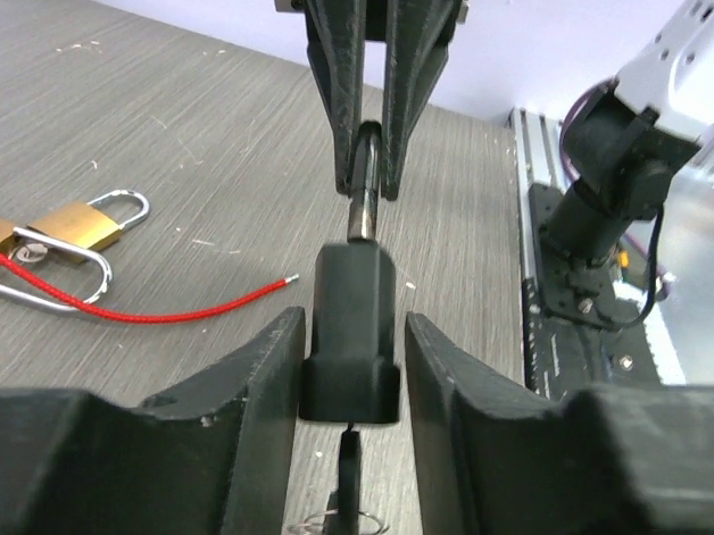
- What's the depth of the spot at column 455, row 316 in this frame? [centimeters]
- Approx. 35.5 centimeters
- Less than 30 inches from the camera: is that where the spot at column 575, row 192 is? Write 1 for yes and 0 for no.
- 1
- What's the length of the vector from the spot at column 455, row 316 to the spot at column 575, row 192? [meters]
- Approx. 0.162 meters
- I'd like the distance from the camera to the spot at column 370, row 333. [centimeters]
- Approx. 11.2 centimeters
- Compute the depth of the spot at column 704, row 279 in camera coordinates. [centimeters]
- Approx. 45.4 centimeters
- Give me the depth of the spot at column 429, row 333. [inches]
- Approx. 4.6 inches
